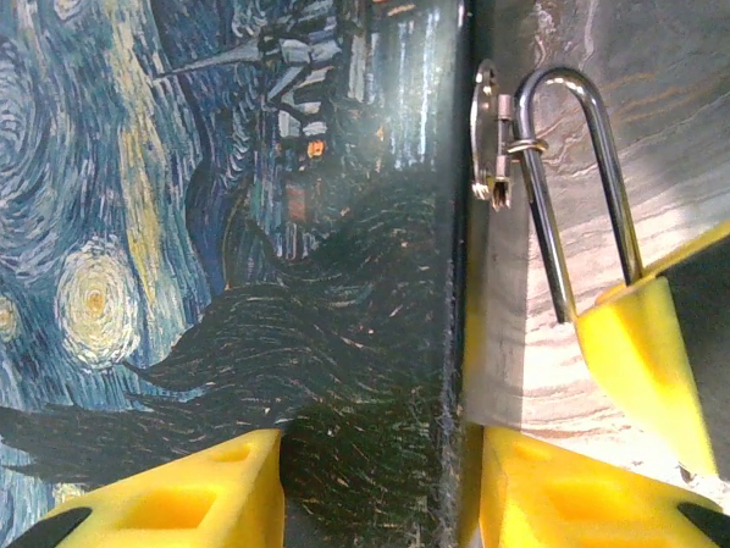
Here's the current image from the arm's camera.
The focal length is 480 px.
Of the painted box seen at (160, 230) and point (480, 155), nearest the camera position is point (480, 155).
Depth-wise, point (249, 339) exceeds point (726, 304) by 0.9 inches.
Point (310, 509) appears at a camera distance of 3.4 inches.
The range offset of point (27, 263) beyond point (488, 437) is 1.5 inches.
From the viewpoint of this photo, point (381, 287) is 3.1 inches away.
